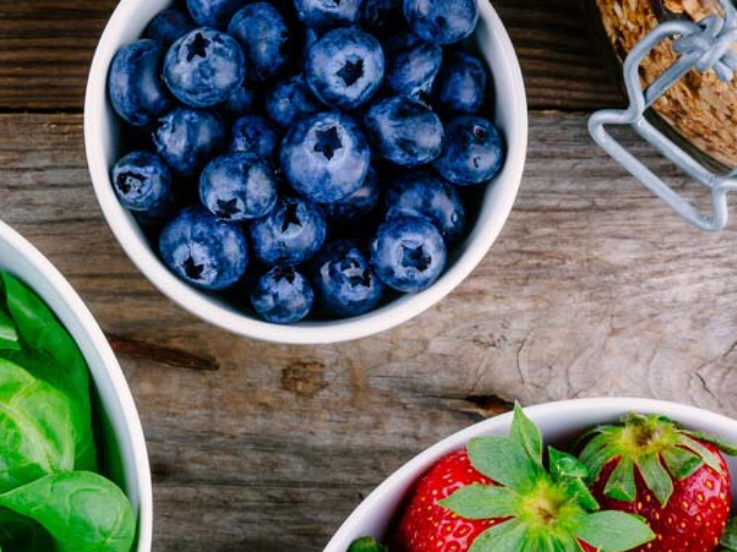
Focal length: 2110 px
- camera range to the bowl of blueberries at [305, 126]: 421 mm
- estimated 3D distance, the surface at [718, 296] to the bowl of blueberries at [305, 126]: 121 mm
- the surface at [246, 505] camera depth: 479 mm
- depth at the surface at [178, 374]: 478 mm
- true distance the surface at [178, 374] to the surface at [246, 505]: 33 mm
- the surface at [718, 296] depth estimate: 482 mm
